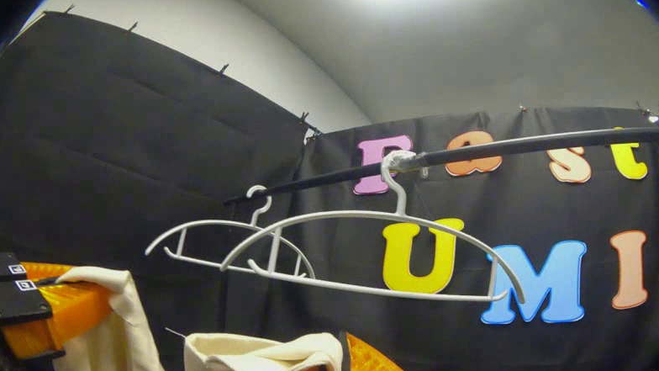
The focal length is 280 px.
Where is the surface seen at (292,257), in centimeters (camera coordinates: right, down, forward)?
(-15.7, 33.6, 106.8)

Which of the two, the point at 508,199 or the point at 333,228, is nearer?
the point at 508,199

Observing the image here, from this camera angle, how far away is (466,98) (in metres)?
2.47

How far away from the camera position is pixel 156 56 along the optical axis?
0.89 m

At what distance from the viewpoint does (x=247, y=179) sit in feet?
3.85

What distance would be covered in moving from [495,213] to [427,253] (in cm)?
29.6

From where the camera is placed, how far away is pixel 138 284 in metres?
0.69

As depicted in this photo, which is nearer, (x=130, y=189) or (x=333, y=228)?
(x=130, y=189)

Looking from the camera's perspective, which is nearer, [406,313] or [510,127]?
[406,313]

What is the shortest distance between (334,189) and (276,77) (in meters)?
1.52

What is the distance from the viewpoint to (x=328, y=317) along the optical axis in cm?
89.3

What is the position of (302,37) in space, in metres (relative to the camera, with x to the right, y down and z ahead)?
(-0.267, -1.624, 2.229)

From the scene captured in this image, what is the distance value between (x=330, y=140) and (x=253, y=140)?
42.4cm

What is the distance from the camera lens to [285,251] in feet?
3.62

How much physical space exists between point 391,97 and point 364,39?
85.7cm

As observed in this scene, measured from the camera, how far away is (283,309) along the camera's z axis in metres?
0.97

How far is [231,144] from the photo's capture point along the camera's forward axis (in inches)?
45.05

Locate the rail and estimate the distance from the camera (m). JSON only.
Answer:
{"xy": [470, 155], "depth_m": 0.275}
